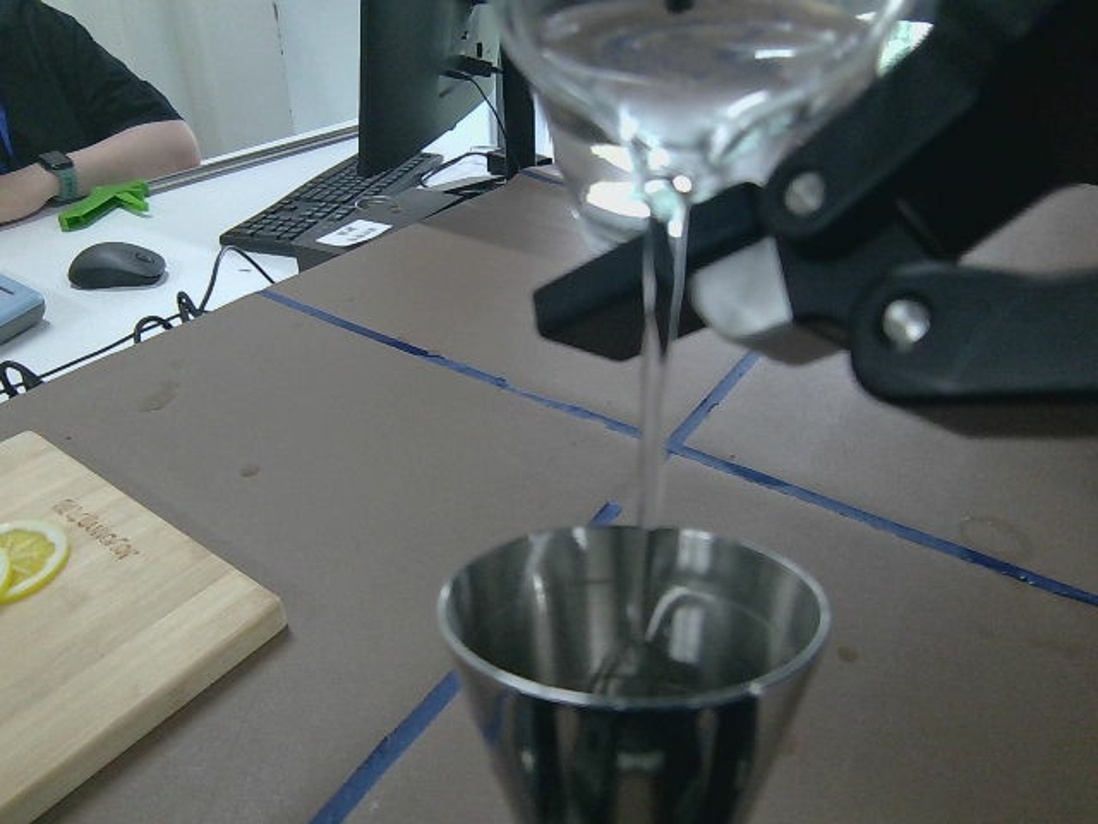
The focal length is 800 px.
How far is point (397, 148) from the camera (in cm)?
88.7
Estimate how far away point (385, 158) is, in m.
0.870
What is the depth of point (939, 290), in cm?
8.2
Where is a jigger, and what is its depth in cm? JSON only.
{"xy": [611, 721], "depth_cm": 12.7}
